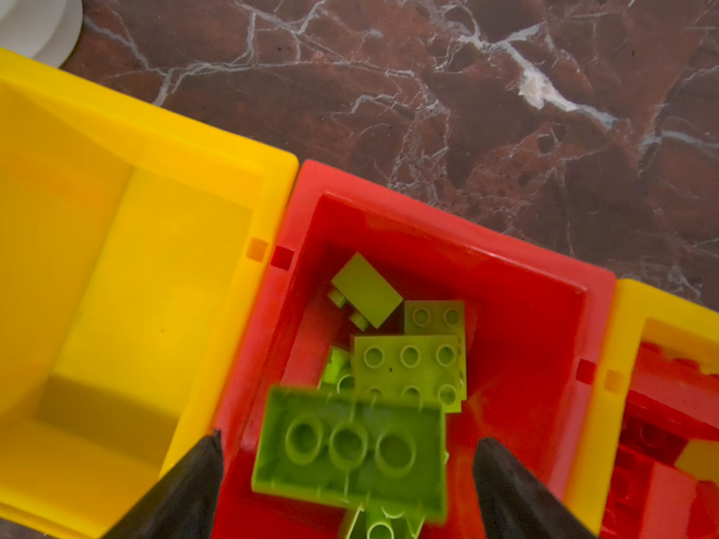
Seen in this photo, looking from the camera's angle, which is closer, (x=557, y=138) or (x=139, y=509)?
(x=139, y=509)

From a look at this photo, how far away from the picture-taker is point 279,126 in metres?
0.193

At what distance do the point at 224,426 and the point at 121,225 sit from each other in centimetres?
14.0

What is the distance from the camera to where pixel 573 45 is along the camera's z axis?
21.2 centimetres

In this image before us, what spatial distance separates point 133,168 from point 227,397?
151 millimetres

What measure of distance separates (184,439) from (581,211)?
235 mm

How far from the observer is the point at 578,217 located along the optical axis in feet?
0.667

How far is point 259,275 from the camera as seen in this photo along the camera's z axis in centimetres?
10.9

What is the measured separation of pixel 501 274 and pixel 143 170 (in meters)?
0.199

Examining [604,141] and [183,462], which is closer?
[183,462]

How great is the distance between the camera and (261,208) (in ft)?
0.364

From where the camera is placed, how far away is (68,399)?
0.556ft

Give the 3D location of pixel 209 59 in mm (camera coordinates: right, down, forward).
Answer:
(-93, -122, 193)

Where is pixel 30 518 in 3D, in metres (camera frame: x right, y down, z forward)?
(-0.144, 0.102, 0.132)

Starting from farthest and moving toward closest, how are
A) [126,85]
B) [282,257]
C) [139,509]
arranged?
1. [126,85]
2. [282,257]
3. [139,509]

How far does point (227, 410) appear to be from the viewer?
104mm

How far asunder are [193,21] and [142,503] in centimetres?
23.8

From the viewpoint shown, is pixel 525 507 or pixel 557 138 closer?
pixel 525 507

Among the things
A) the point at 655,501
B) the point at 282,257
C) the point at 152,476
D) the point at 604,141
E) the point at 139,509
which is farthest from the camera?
the point at 604,141

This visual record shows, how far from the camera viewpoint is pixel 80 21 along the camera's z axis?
185mm

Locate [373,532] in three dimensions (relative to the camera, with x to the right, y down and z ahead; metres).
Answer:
(0.006, 0.121, 0.157)

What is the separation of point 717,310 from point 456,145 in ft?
0.604

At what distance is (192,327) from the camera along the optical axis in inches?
6.99
